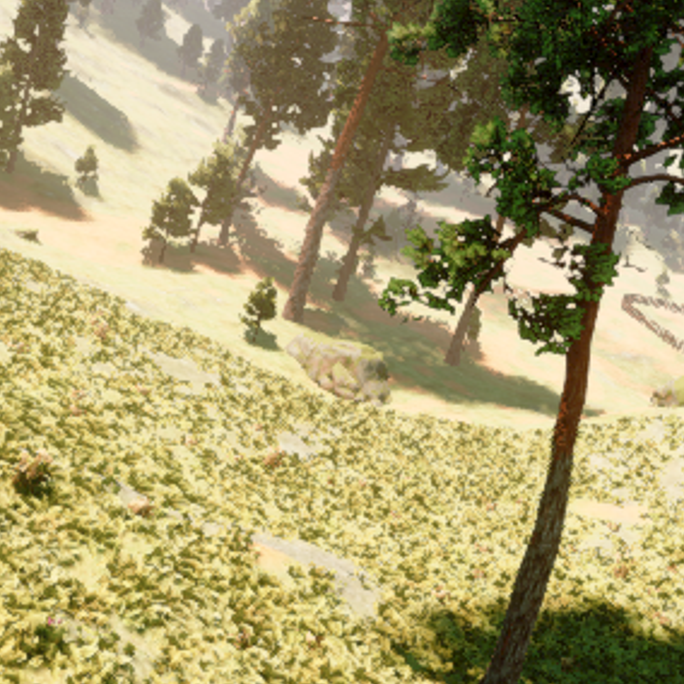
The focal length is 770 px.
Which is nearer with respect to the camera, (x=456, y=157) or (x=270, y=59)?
(x=456, y=157)

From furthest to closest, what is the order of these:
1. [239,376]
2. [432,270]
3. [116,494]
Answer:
[239,376]
[116,494]
[432,270]

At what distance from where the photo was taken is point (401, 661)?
17969mm

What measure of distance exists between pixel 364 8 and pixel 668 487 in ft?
112

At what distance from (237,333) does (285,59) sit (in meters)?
25.6

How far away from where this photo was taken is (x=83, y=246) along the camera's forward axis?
5532 centimetres

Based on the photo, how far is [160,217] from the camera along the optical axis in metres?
56.6

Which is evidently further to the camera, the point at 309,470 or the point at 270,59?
the point at 270,59

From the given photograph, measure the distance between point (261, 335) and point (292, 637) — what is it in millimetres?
29537

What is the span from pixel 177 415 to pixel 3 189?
40774mm

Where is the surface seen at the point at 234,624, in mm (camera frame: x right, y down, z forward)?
(-1847, 5133, 16646)

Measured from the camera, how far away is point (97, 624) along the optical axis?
14726mm

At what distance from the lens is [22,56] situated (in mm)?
56441

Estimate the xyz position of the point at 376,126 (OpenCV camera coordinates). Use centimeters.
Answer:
(284, -1749, 6030)

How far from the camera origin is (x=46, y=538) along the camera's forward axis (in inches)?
626

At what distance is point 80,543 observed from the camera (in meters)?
16.3

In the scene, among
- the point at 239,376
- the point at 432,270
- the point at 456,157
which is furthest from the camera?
the point at 456,157

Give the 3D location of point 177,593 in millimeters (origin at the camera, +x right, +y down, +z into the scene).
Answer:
(-2913, 4479, 16512)

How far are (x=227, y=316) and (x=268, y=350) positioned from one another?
543 cm

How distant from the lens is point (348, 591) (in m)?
19.9

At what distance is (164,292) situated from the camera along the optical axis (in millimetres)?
47387

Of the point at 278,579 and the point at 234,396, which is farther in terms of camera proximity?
the point at 234,396

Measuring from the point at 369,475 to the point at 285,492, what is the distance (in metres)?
5.97
